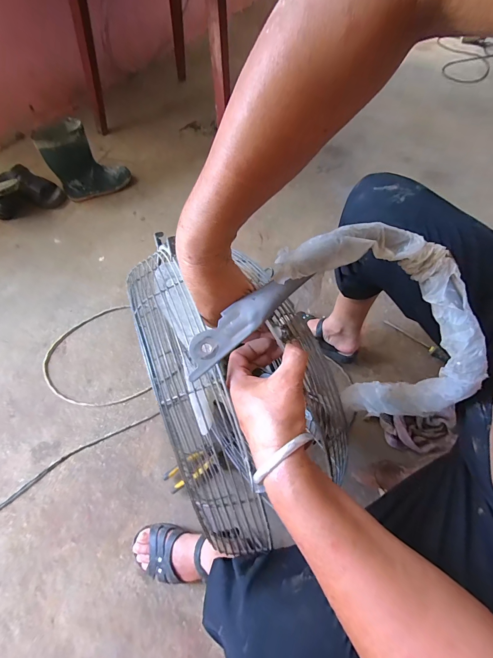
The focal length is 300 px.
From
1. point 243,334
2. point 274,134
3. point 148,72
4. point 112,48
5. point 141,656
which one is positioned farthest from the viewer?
point 148,72

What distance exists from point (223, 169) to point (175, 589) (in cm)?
76.5

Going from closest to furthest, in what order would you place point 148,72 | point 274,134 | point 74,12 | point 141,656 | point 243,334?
point 274,134 < point 243,334 < point 141,656 < point 74,12 < point 148,72

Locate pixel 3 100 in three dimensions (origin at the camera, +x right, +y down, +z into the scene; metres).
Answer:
(-0.913, -0.857, 1.144)

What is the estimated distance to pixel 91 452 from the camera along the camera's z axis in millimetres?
726

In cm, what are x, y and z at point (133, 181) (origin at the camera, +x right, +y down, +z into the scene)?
(-43.6, -56.4, 117.1)

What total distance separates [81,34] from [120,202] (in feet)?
1.863

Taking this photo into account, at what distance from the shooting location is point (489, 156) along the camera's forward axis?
4.597ft

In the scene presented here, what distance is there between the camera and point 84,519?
66.0 cm

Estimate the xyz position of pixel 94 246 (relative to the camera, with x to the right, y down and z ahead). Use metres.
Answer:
(-0.495, -0.267, 0.991)

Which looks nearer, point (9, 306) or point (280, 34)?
point (280, 34)

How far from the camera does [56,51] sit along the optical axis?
1.083 m

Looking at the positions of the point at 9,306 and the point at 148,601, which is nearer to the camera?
the point at 148,601

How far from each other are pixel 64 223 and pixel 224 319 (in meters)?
1.043

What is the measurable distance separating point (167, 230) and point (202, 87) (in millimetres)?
999

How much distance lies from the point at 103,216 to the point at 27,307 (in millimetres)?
402

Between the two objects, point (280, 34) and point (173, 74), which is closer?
point (280, 34)

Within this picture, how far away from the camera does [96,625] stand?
1.919 ft

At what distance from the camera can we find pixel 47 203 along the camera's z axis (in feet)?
3.513

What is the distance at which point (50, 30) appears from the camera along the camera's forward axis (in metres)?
1.027

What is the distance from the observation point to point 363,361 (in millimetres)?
879

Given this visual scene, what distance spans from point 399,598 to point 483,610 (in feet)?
0.228

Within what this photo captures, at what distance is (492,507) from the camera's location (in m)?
0.315
